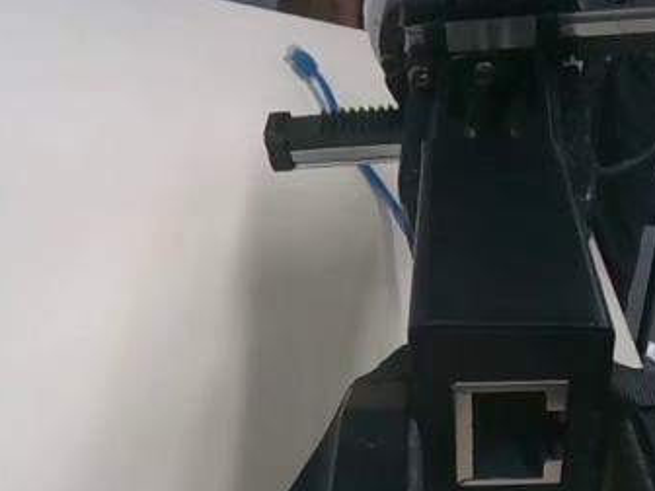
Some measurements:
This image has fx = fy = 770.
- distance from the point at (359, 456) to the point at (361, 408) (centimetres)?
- Going straight from the point at (359, 456) to the point at (361, 408) covers 1 cm.
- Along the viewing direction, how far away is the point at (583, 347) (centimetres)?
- The point at (583, 347) sits 7 cm from the camera.
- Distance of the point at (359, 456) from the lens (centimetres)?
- Seen from the camera, the point at (359, 456) lies at a depth of 7 cm.
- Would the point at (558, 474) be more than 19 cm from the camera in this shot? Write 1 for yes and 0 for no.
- 0
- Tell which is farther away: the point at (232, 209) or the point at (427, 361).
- Between the point at (427, 361) and the point at (232, 209), the one that lies farther from the camera is the point at (232, 209).
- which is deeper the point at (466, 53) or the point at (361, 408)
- Ranking the point at (466, 53) and the point at (361, 408) by depth, the farther comes out as the point at (466, 53).
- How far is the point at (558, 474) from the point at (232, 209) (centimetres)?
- The real-world distance between the point at (558, 474) and the point at (232, 209) is approximately 30 cm.
